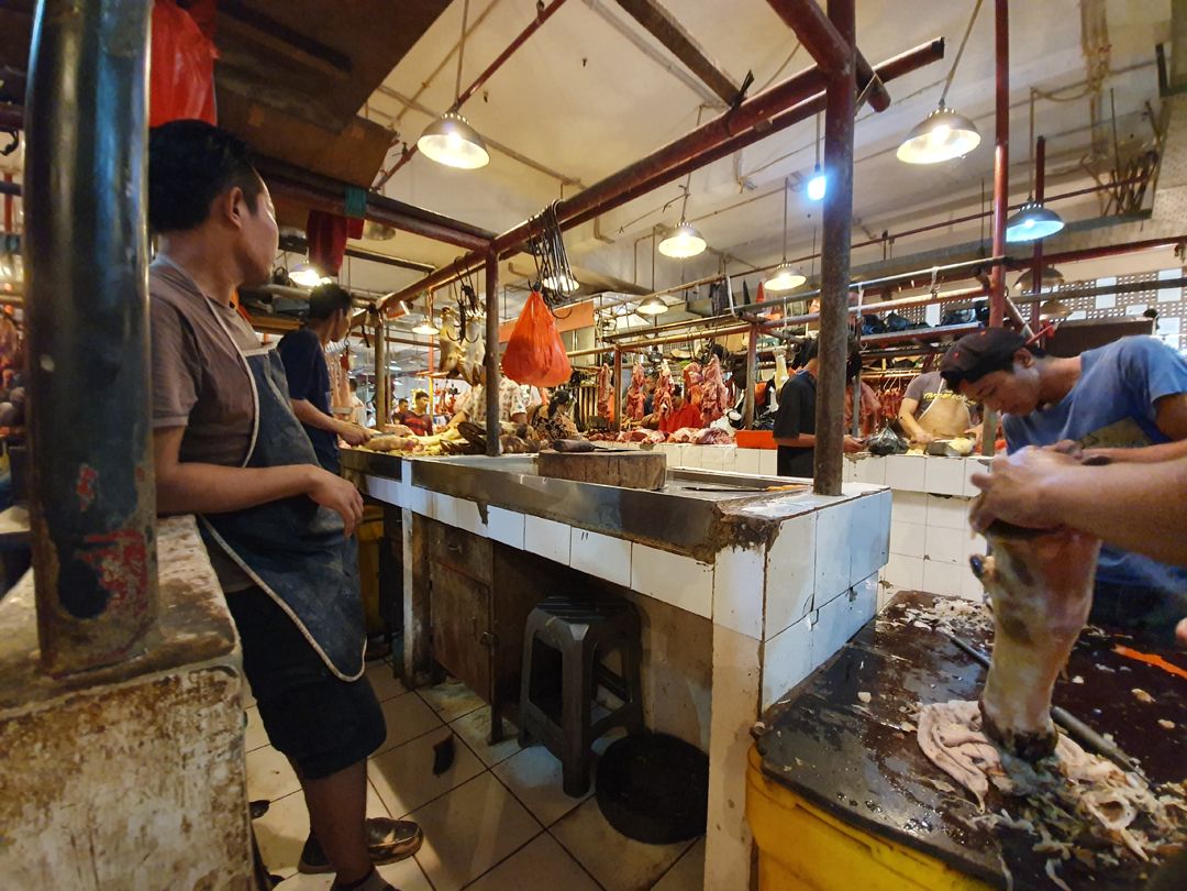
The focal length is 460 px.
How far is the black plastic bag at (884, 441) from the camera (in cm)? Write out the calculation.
Edge pixels: (866, 442), (908, 442)
Actual span ≈ 35.0 cm
Span in pixels = 908 − 866 = 42 px
Depth = focal length × actual span / span in pixels = 460 × 35.0 / 42 = 383.3 cm
